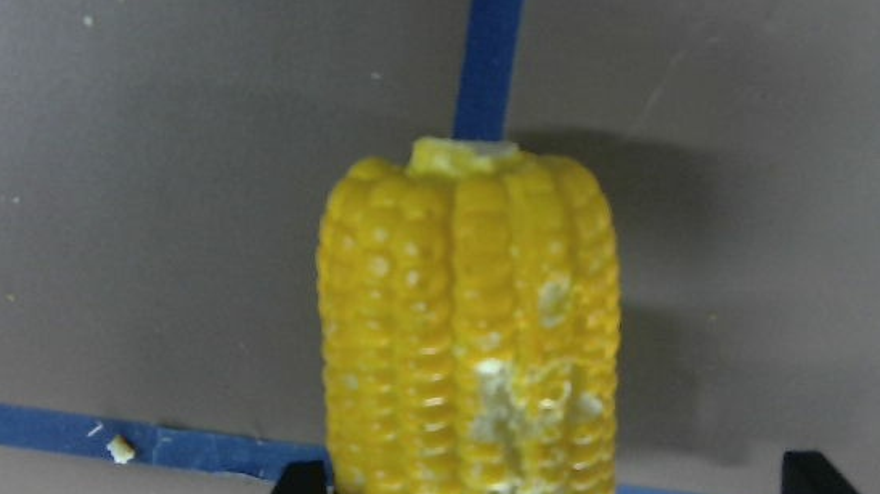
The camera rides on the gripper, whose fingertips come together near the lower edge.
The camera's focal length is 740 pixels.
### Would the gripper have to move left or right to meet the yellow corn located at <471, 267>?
left

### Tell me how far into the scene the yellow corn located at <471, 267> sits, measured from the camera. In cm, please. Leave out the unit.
11.0

